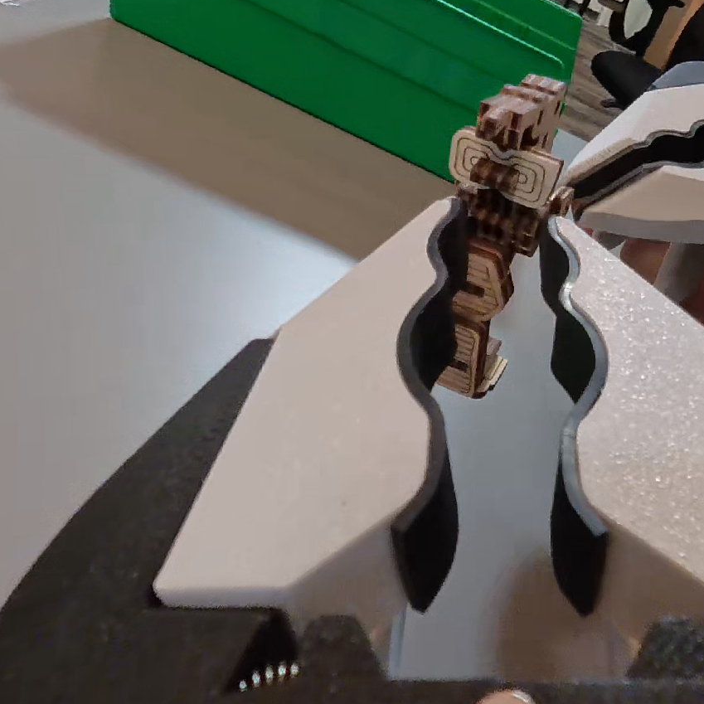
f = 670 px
Quick one: the surface at x=561, y=487 or the surface at x=551, y=430, which is farther out from the camera?
the surface at x=551, y=430
Compute the depth of the surface at x=237, y=699 in camera coordinates.
about 59 millimeters
What distance separates the surface at x=171, y=424 from the camera?
about 91 millimeters
how far away is the surface at x=377, y=356 from the camera in this shot
about 95 millimeters
I'd like the distance from the camera to the surface at x=16, y=254.
about 267 millimeters
From the camera, how far is the surface at x=51, y=230?
about 281 millimeters
Estimate the distance that separates the surface at x=16, y=254 and the surface at x=51, y=230.
about 19 millimeters
What is the true 3D distance from the surface at x=171, y=424 to the surface at x=377, y=356?
about 26 millimeters
